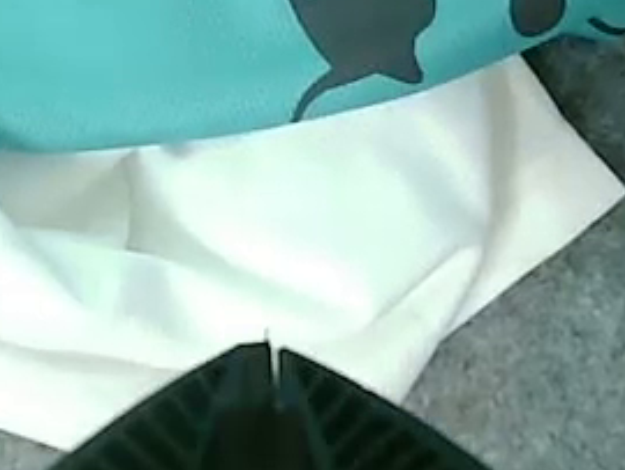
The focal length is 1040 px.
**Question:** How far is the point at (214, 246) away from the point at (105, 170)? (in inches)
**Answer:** 1.1

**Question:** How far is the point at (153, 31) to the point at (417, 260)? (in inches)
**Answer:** 2.4

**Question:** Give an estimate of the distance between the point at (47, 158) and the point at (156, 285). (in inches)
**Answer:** 1.3

